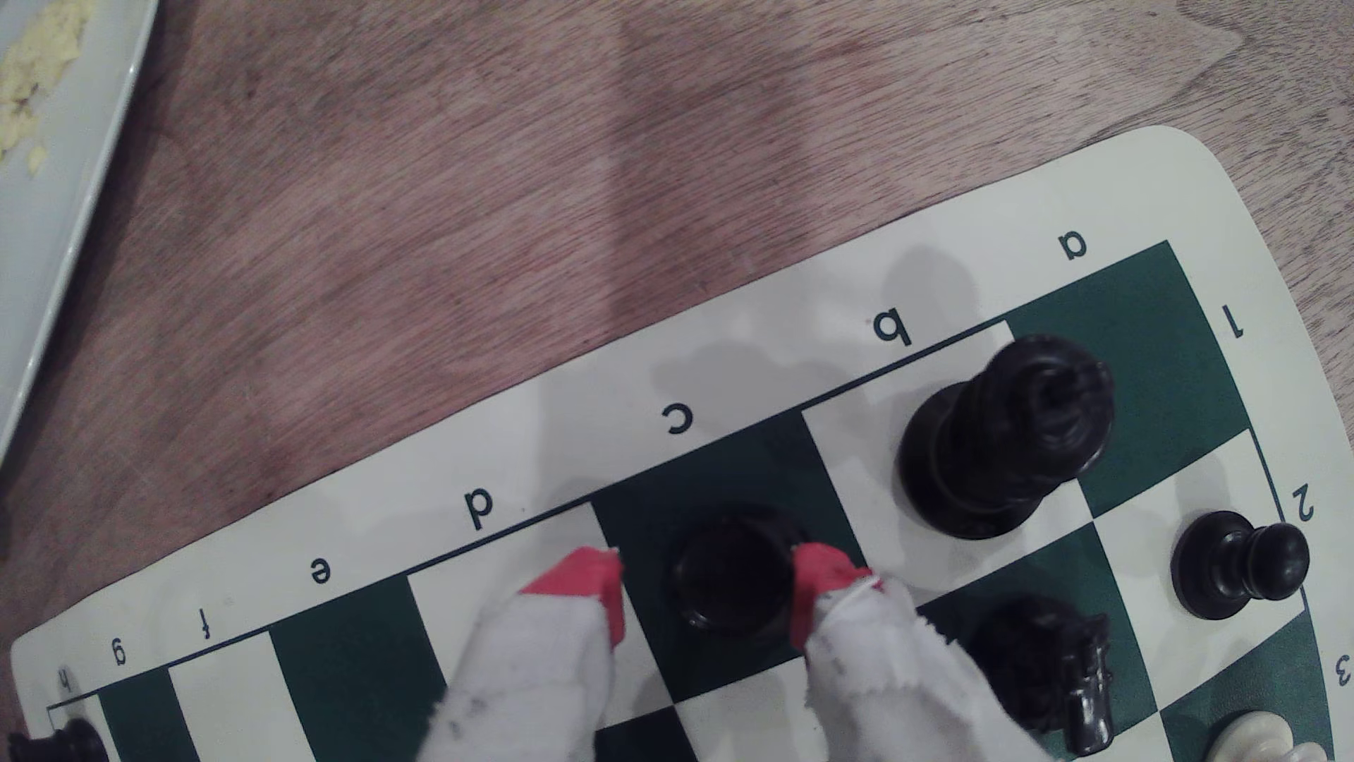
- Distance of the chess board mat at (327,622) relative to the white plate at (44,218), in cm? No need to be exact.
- 16 cm.
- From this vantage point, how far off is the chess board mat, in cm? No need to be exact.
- 15 cm.
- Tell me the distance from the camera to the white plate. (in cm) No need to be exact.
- 17 cm.
